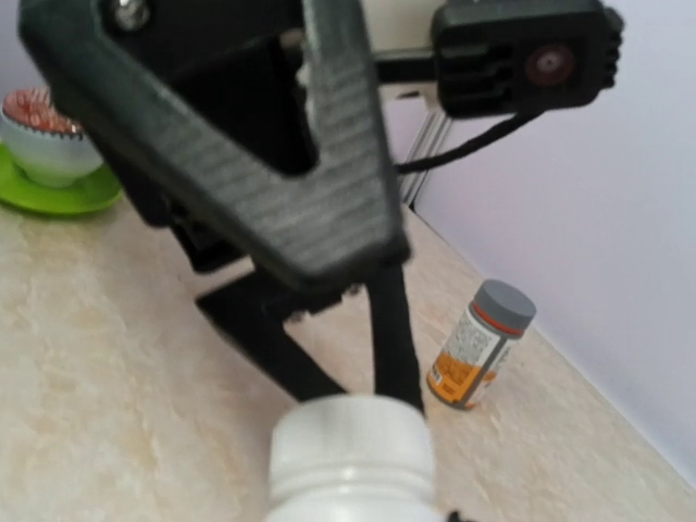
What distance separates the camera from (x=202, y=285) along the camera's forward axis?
1.584ft

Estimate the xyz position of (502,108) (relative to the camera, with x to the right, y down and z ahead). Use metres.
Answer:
(0.044, -0.042, 0.147)

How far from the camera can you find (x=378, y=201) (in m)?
0.068

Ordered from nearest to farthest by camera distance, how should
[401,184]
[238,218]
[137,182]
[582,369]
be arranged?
[238,218]
[137,182]
[582,369]
[401,184]

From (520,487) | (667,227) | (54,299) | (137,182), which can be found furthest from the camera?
(667,227)

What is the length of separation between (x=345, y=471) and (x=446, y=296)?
0.599 metres

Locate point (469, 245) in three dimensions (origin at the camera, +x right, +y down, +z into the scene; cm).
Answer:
(19.8, -2.5, 85.5)

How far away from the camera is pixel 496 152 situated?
0.821m

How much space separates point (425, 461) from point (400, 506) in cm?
1.2

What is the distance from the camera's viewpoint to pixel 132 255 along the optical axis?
47.8cm

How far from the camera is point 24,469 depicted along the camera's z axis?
0.264 meters

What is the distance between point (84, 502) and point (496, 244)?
67.4cm

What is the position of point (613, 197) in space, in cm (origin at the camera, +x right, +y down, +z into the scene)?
(34.3, -8.1, 65.6)

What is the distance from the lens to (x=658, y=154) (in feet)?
1.997

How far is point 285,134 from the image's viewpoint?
0.149m

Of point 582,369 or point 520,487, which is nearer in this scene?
point 520,487

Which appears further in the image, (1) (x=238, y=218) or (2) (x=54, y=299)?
(2) (x=54, y=299)

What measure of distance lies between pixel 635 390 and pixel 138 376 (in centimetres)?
55.6

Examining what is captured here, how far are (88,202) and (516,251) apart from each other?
0.568m

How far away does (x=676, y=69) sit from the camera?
58.9cm

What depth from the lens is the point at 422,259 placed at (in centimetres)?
74.1

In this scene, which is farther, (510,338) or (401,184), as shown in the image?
(401,184)

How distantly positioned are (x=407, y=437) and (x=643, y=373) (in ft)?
2.063
